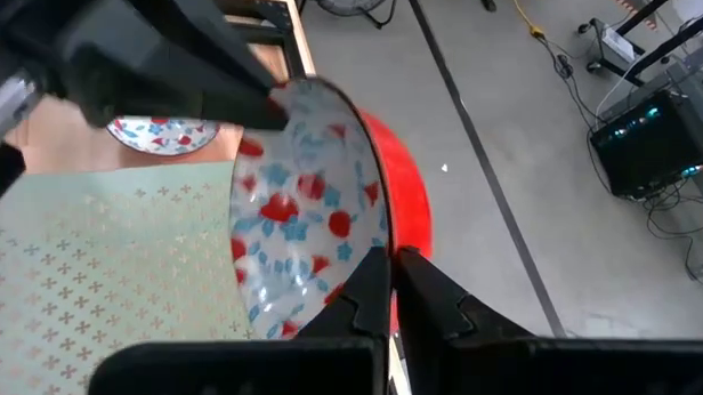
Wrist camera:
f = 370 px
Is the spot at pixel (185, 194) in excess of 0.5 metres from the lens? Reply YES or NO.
NO
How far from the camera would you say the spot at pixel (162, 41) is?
0.128 metres from the camera.
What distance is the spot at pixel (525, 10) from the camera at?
I'd estimate 2.773 metres.
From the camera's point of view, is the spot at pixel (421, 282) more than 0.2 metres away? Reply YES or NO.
NO
